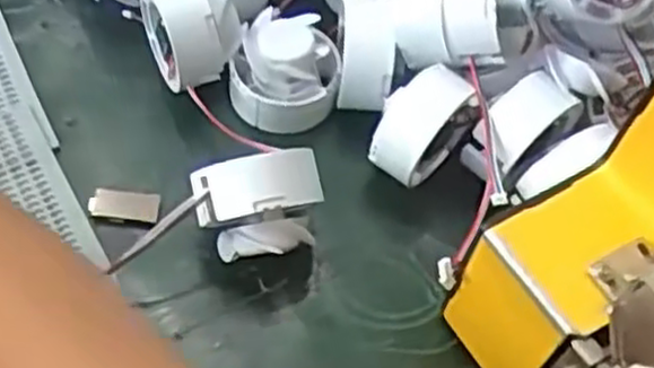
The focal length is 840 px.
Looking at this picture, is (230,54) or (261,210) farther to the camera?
(230,54)

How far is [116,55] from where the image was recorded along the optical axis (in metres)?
0.419

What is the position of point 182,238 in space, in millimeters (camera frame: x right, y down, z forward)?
(-64, 24, 368)

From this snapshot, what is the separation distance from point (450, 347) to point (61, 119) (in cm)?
21.3

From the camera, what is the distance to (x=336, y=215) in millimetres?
391

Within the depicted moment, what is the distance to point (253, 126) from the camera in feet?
1.361

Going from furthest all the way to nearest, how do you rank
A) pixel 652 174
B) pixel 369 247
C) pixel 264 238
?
1. pixel 369 247
2. pixel 264 238
3. pixel 652 174

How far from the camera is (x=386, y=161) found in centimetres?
38.4

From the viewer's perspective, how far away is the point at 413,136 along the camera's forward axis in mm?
372

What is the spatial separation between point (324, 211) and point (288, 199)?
0.057 m

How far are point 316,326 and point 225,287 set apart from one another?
0.043 m

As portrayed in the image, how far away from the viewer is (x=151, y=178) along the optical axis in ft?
1.261

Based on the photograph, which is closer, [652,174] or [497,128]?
[652,174]

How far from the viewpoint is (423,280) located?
37.8 centimetres

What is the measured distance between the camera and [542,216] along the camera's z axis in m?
0.314

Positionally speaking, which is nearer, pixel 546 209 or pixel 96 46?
pixel 546 209

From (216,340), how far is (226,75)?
0.447ft

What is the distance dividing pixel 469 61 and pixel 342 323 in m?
0.132

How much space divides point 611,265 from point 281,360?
0.134 m

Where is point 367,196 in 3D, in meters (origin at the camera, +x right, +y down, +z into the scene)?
(0.019, 0.006, 0.402)

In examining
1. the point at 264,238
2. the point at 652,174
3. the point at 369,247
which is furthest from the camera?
the point at 369,247

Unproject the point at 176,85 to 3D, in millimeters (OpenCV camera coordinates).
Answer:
(-76, -50, 419)

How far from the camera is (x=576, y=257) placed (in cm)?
31.9
